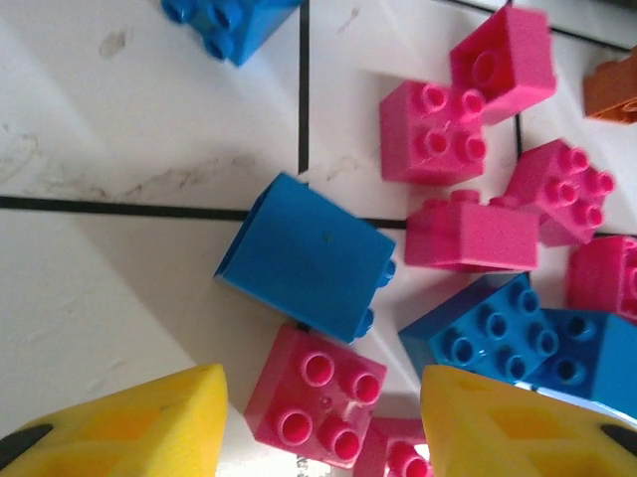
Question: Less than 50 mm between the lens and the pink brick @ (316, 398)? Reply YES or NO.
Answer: NO

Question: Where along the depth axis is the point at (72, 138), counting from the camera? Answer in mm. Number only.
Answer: 115

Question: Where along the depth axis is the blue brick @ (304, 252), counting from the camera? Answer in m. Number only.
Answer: 0.102

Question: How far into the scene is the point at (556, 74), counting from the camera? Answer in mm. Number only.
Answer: 186

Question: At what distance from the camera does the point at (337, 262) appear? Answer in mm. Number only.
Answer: 105

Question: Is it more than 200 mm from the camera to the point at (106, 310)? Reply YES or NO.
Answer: NO

